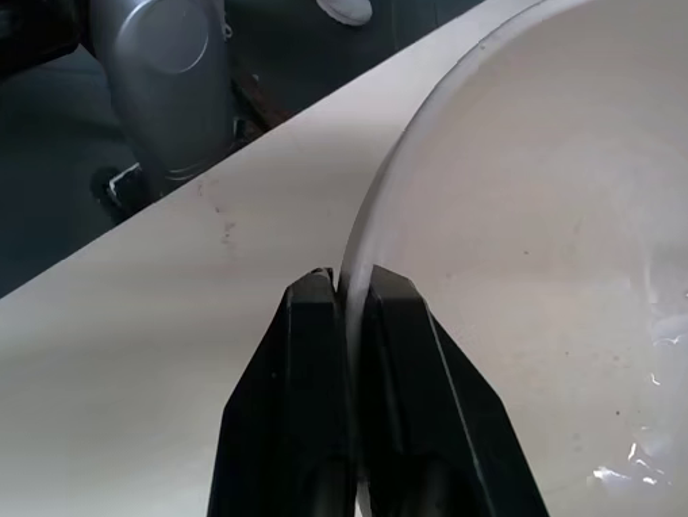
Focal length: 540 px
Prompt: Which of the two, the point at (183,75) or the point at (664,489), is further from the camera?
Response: the point at (183,75)

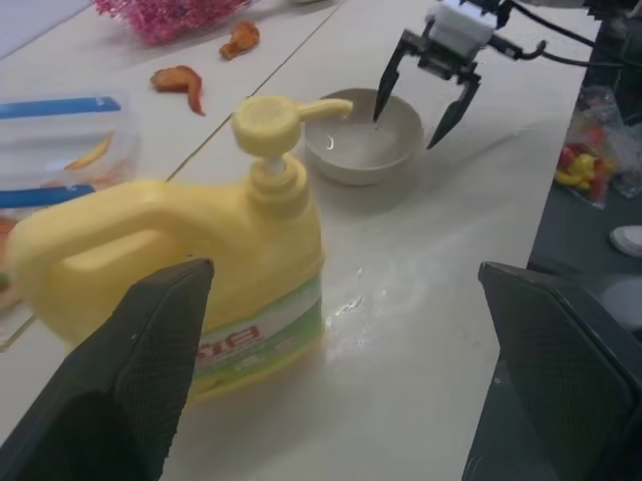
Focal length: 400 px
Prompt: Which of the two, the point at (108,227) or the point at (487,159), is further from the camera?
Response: the point at (487,159)

